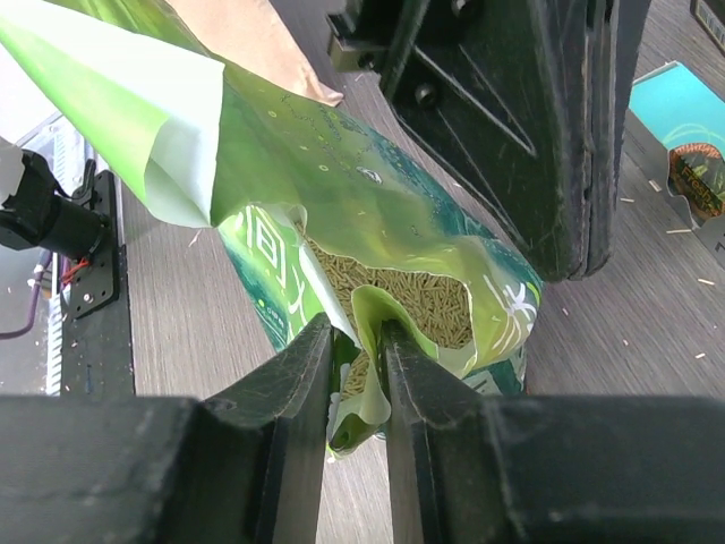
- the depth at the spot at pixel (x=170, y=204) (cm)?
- About 11.2 cm.
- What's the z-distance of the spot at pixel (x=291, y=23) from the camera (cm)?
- About 53.9 cm.
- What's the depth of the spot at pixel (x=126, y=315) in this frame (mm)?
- About 482 mm.
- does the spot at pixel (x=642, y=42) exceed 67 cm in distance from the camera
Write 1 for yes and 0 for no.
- 0
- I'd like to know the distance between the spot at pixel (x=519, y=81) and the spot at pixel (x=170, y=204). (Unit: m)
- About 0.096 m.
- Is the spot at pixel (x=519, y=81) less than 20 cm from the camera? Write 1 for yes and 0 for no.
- 1
